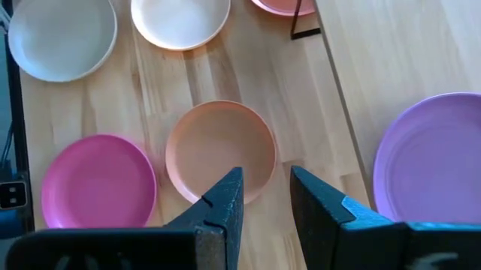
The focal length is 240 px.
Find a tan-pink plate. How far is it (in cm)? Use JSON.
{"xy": [219, 148], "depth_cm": 43.0}
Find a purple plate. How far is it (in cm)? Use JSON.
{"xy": [431, 157], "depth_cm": 27.2}
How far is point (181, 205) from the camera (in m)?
0.420
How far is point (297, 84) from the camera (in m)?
0.442
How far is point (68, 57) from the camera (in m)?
0.463
